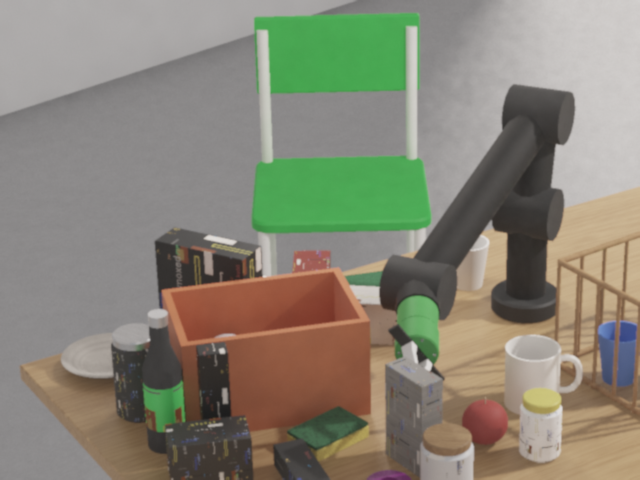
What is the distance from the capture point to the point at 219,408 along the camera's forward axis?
8.407 feet

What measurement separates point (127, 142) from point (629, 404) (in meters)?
3.385

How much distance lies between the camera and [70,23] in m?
6.192

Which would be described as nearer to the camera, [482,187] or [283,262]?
[482,187]

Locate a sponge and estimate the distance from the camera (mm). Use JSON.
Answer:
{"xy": [330, 432], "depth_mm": 2609}

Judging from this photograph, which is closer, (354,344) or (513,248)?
(354,344)

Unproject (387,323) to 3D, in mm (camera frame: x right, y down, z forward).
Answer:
(117, 144, 2900)

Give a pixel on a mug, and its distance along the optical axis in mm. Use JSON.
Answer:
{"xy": [534, 368], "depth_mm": 2653}

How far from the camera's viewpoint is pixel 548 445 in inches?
100.34

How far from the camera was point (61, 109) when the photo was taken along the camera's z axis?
6.129 metres

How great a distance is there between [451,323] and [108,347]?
0.607 metres

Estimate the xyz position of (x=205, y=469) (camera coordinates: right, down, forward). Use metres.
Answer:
(-0.172, 0.344, 2.513)

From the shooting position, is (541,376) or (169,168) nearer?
(541,376)

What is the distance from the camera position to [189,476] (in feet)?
8.243

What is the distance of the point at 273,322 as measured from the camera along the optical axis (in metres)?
2.813

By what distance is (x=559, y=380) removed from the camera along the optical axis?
2701mm

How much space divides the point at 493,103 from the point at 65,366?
3480mm

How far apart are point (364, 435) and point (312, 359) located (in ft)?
0.474

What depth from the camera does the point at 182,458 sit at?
98.32 inches
